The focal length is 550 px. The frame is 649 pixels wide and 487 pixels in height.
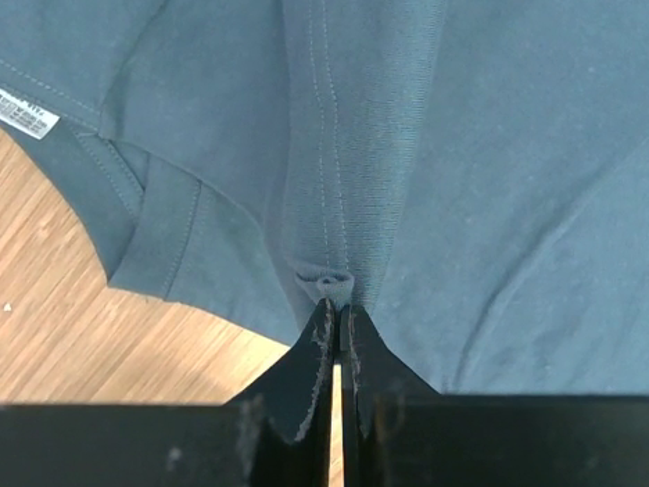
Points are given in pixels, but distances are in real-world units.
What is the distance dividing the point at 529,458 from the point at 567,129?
23.7 cm

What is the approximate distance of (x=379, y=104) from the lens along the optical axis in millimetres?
177

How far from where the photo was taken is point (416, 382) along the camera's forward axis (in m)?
0.086

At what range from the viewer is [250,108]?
230 mm

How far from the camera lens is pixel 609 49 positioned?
0.227 m

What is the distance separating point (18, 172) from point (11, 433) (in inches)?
9.30

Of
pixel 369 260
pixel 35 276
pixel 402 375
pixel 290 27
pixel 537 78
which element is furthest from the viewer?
pixel 35 276

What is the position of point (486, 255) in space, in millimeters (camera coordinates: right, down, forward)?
(77, 6, 256)

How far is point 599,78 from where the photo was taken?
0.231 m

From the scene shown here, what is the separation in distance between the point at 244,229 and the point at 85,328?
3.55 inches

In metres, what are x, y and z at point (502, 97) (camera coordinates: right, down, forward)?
(0.078, -0.063, 0.233)

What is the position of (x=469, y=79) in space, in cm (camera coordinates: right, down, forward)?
(6.2, -7.0, 23.0)

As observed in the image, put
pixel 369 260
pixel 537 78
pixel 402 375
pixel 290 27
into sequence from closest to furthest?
1. pixel 402 375
2. pixel 369 260
3. pixel 290 27
4. pixel 537 78

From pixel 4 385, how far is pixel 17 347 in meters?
0.022

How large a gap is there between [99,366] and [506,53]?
0.776 feet

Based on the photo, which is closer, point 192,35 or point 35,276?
point 192,35

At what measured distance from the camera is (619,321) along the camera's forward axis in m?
0.269

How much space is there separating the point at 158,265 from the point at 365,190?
0.406ft

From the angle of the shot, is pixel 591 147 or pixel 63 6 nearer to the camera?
pixel 63 6

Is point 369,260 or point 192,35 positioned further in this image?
point 192,35

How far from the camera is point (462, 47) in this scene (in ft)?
0.740

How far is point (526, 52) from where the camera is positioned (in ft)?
0.744

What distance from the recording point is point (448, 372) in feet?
0.903
